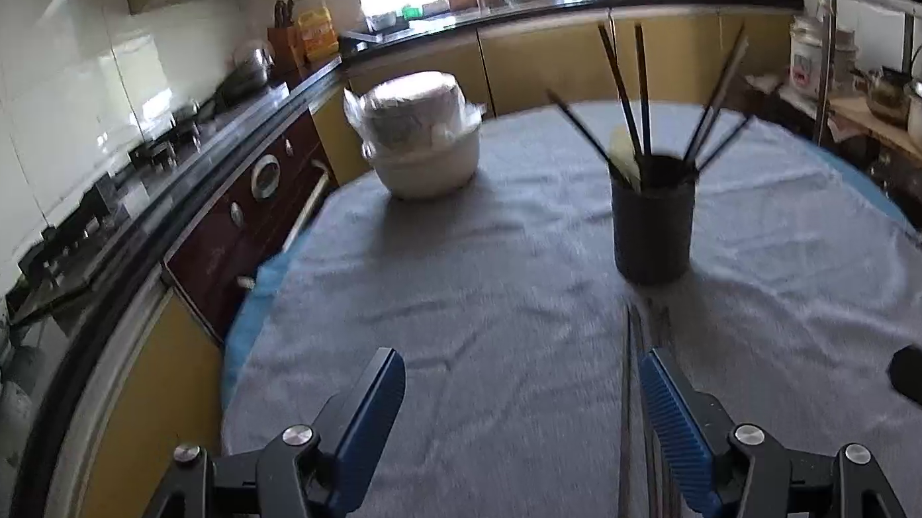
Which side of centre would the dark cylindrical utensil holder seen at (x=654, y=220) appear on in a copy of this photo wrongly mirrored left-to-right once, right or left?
left

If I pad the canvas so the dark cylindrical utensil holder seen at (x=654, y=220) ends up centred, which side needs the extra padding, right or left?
right

